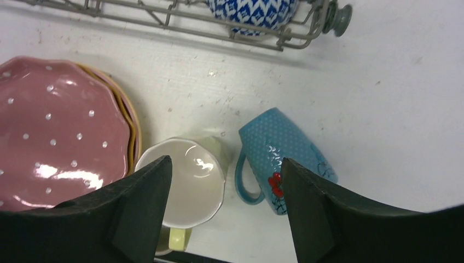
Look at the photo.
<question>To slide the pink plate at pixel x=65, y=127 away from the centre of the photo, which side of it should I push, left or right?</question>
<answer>right</answer>
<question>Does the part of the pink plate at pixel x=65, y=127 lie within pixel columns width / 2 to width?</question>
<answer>no</answer>
